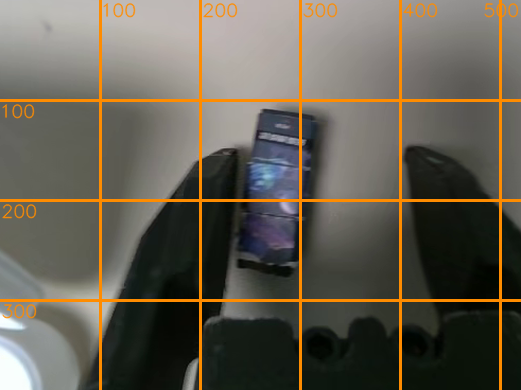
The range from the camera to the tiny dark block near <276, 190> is 4.4 in.
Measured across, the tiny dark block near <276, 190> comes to 0.7 in.
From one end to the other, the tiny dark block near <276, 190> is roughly 1.6 in.
